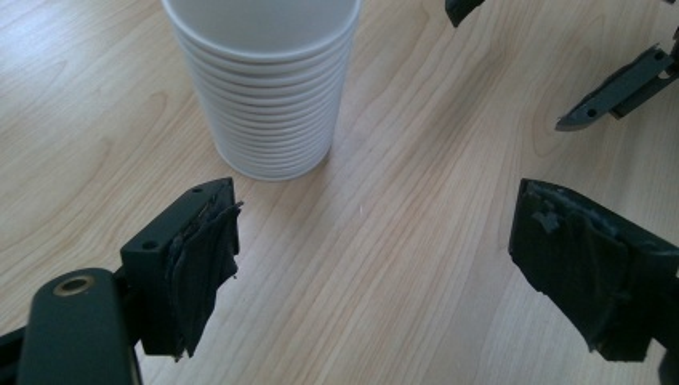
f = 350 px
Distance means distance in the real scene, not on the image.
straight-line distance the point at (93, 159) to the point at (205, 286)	16.0 cm.
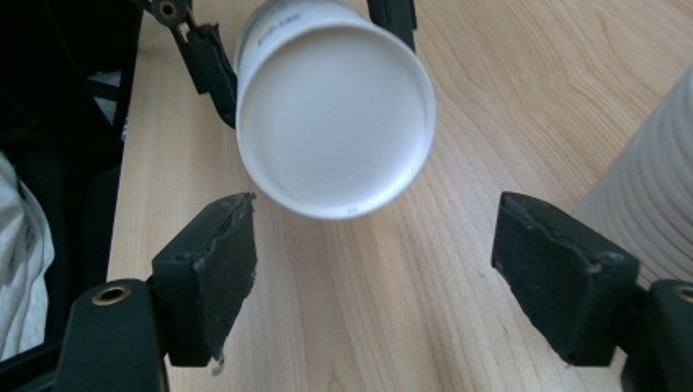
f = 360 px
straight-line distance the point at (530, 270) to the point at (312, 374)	12.1 cm.
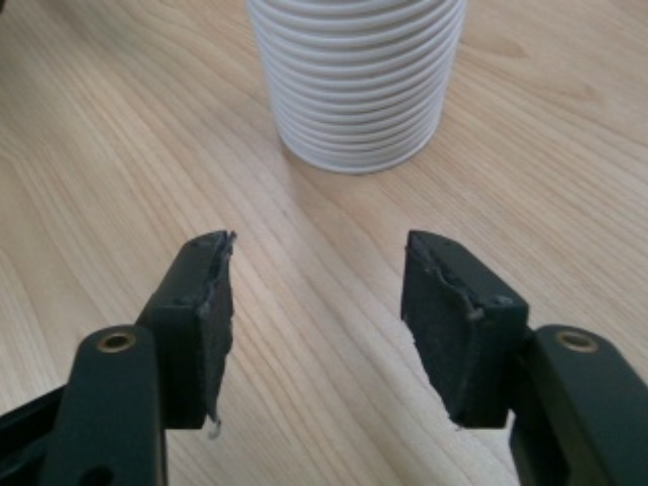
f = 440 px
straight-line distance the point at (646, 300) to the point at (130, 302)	18.2 cm.
